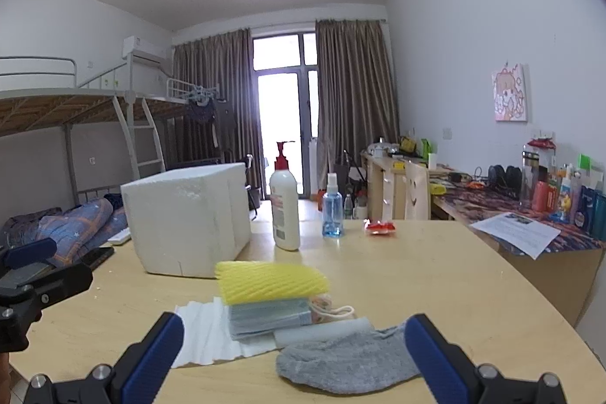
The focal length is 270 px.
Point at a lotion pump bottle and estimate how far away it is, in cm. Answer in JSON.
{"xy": [285, 208], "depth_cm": 46.0}
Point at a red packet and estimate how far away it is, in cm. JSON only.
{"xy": [380, 227], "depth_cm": 52.8}
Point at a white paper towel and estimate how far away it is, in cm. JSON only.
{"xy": [207, 336], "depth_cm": 27.6}
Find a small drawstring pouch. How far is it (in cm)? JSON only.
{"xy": [319, 310], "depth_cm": 29.0}
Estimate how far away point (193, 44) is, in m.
3.155
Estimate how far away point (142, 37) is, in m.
2.504
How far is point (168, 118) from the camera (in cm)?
333.9
